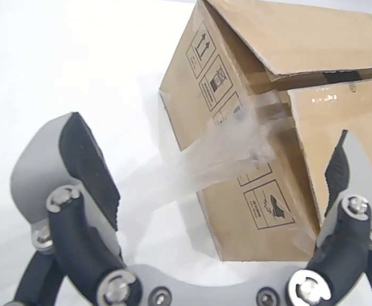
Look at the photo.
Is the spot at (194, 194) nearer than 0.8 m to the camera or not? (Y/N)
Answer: Y
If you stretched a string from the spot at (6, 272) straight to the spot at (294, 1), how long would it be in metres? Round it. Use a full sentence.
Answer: Between the spot at (6, 272) and the spot at (294, 1), the distance is 2.20 m.
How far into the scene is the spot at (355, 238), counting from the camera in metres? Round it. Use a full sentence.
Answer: From where the picture was taken, the spot at (355, 238) is about 0.07 m away.
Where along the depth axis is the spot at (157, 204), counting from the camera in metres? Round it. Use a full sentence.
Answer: In camera coordinates, the spot at (157, 204) has a depth of 0.31 m.
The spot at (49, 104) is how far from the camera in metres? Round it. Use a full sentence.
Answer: The spot at (49, 104) appears at a camera distance of 0.31 m.
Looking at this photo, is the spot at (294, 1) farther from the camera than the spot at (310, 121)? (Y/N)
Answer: Y
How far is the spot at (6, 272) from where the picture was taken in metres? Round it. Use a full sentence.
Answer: Seen from the camera, the spot at (6, 272) lies at a depth of 0.25 m.
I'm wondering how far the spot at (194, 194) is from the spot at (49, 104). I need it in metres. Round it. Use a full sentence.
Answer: A straight line from the spot at (49, 104) to the spot at (194, 194) would be 0.20 m long.
